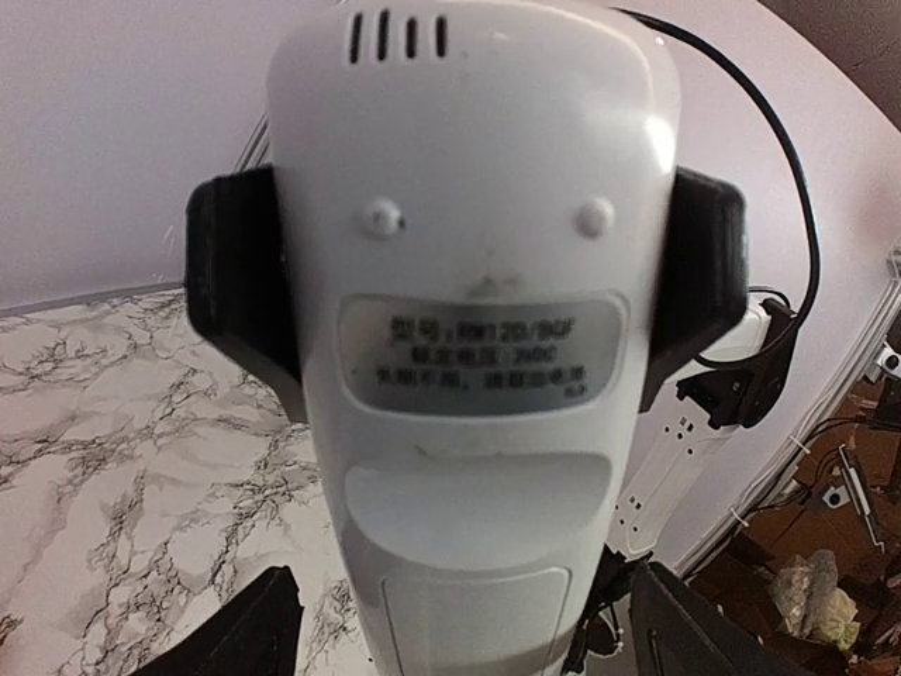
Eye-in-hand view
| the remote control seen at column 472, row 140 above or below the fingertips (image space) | above |
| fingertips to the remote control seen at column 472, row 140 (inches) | right 0.0, up 3.4 and back 0.9 |
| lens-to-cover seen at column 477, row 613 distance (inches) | 2.5 |
